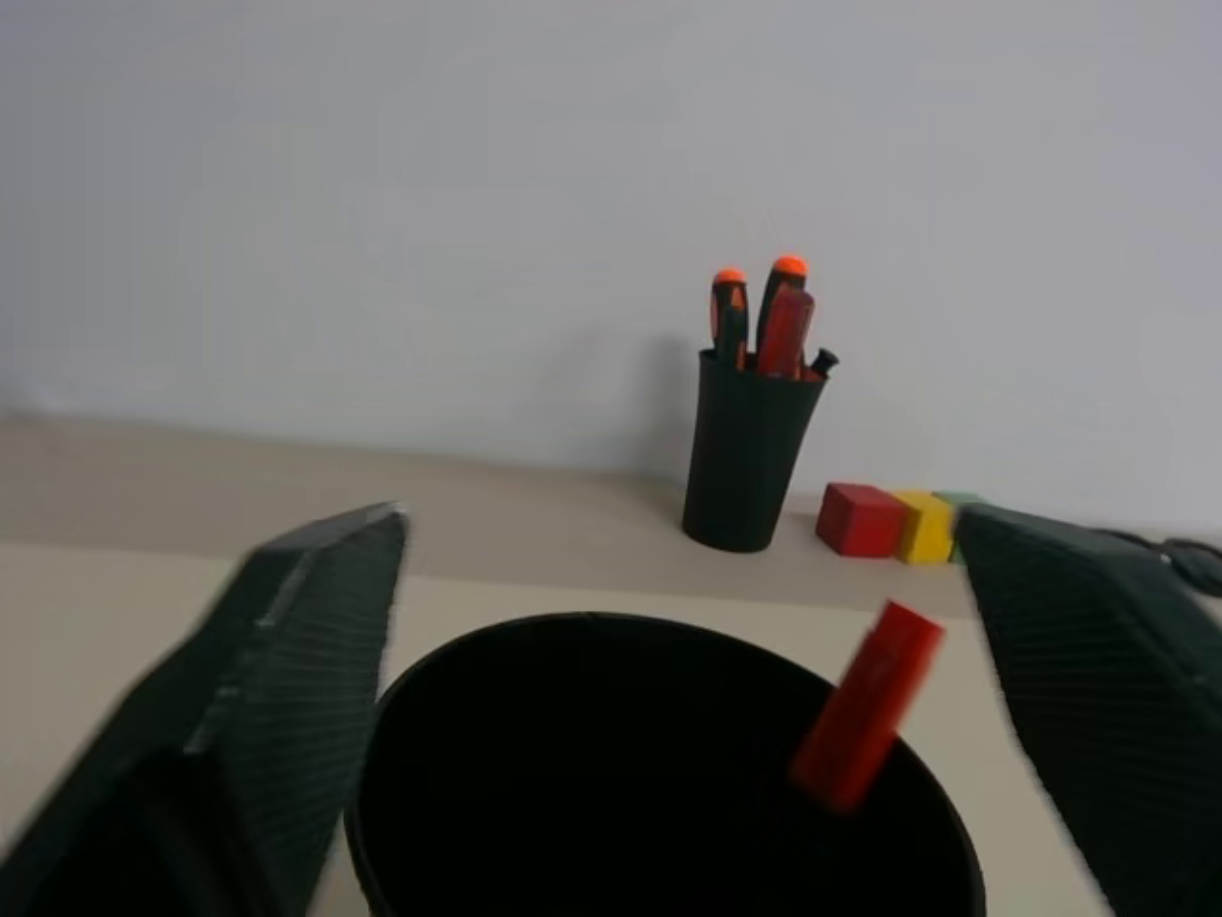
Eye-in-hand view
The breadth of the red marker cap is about 1.2 centimeters.
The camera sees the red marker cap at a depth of 12.9 centimeters.
